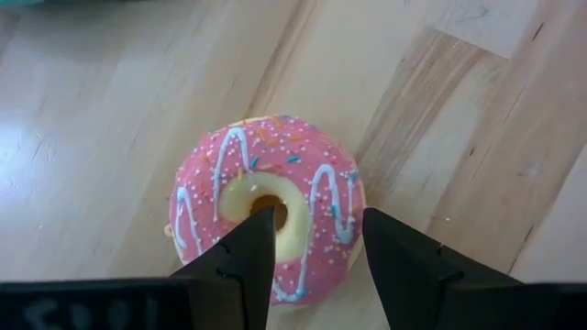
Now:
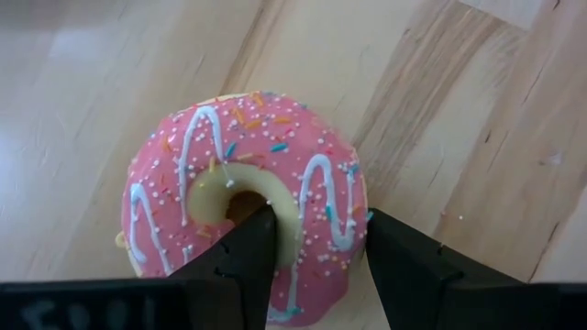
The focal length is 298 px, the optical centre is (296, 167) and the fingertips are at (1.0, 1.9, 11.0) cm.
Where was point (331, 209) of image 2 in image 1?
[335, 208]
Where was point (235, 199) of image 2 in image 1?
[257, 201]
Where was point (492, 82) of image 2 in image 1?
[477, 104]
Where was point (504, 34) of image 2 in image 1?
[488, 62]
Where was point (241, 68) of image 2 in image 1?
[264, 92]
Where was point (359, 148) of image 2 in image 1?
[360, 160]
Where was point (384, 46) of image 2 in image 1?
[384, 73]
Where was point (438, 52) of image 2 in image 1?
[430, 78]
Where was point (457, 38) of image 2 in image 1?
[446, 66]
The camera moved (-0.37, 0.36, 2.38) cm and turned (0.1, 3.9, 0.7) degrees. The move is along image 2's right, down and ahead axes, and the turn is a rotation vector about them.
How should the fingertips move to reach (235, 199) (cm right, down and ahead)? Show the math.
Match in image 1: (257, 201)
Lens distortion: small
Corrected for the turn = (257, 201) rotated by (-0.1, -3.9, -0.7) degrees = (237, 203)
Parallax in y = 203 - 199 = 4 px, too small to triangulate
Depth ≈ 9.5 cm
Right of the camera = (x - centre x) · depth / focal length = (235 - 296) · 9.5 / 298 = -1.9 cm
Down from the camera = (y - centre y) · depth / focal length = (199 - 167) · 9.5 / 298 = 1.0 cm
Offset = (right, down, depth) - fingertips = (-1.9, 1.0, 9.5) - (1.0, 1.9, 11.0) = (-2.9, -0.9, -1.5) cm
Would closing now pinch that exact spot? maybe
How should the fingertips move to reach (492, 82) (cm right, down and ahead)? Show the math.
Match in image 1: (477, 104)
Lens distortion: small
Corrected for the turn = (477, 104) rotated by (-0.1, -3.9, -0.7) degrees = (450, 105)
Parallax in x = 450 - 492 = -42 px
Pixels from centre = 450 - 296 = 154 px
Depth = (focal length · move right - pixels from centre · move ahead) / parallax = (298 · (-0.37) - 154 · 2.38) / (-42) = (-110.26 - 366.52) / (-42) = -476.78 / (-42) = 11.4 cm
Right of the camera = (x - centre x) · depth / focal length = (492 - 296) · 11.4 / 298 = 7.5 cm
Down from the camera = (y - centre y) · depth / focal length = (82 - 167) · 11.4 / 298 = -3.3 cm
Offset = (right, down, depth) - fingertips = (7.5, -3.3, 11.4) - (1.0, 1.9, 11.0) = (6.5, -5.2, 0.4) cm
Would closing now pinch that exact spot? no
